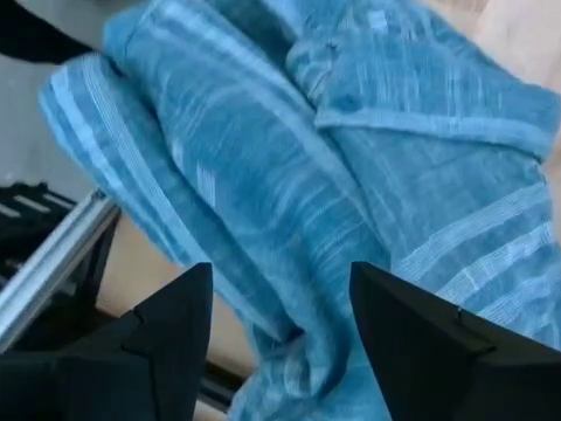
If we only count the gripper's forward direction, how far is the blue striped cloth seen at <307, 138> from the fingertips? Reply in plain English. Measured along the approach axis, the fingertips are short of the blue striped cloth seen at <307, 138> by 7 cm.
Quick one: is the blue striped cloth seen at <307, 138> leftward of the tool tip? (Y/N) N.
